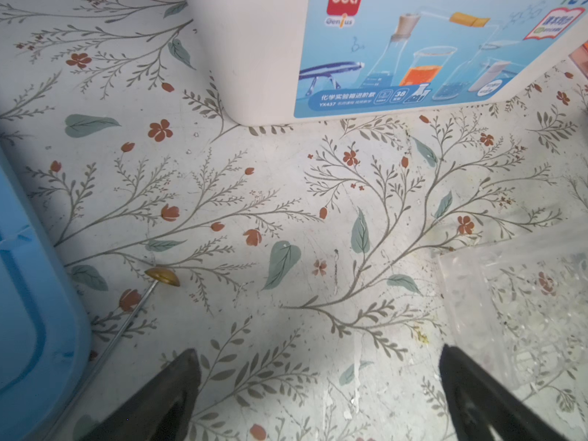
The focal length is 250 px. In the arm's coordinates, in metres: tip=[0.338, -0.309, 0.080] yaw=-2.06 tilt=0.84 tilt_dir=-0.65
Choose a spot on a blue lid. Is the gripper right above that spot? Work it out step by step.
Blue lid: at (27, 317)
Going straight down, the gripper lands at: (300, 347)
Error right in the image ≈ -0.141 m
Error up in the image ≈ 0.017 m
Image right, in the arm's axes = (cos(yaw), sin(yaw)) = (cos(-2.06), sin(-2.06)) = (-0.470, -0.883)
Image up, in the arm's axes = (-sin(yaw), cos(yaw)) = (0.883, -0.470)
Move = error right * image right + error up * image up = -0.141 * (-0.470, -0.883) + 0.017 * (0.883, -0.470) = (0.081, 0.117) m
Target = tip + move = (0.338, -0.309) + (0.081, 0.117) = (0.419, -0.192) m
Length of the move = sqrt(0.081^2 + 0.117^2) = 0.142 m
Lined up (within 0.02 m)? 0.142 >= 0.02, so no
